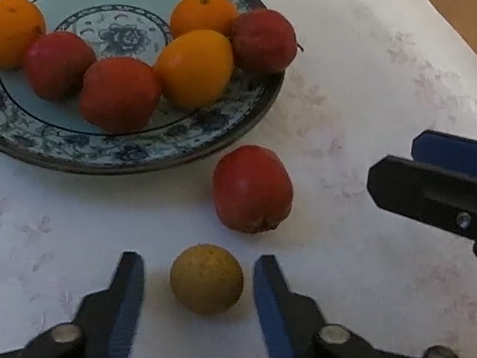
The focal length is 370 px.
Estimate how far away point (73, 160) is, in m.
0.13
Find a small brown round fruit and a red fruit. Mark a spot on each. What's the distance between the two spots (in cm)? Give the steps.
Small brown round fruit: at (205, 272), depth ≈ 11.5 cm
Red fruit: at (252, 182), depth ≈ 12.6 cm
Gap in the image plane ≈ 3.3 cm
Depth gap = 12.6 − 11.5 = 1.1 cm
Straight-line distance = √(gap in the image plane² + depth gap²) = √(3.3² + 1.1²) = 3.5 cm
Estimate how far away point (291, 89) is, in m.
0.19
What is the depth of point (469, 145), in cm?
12.1
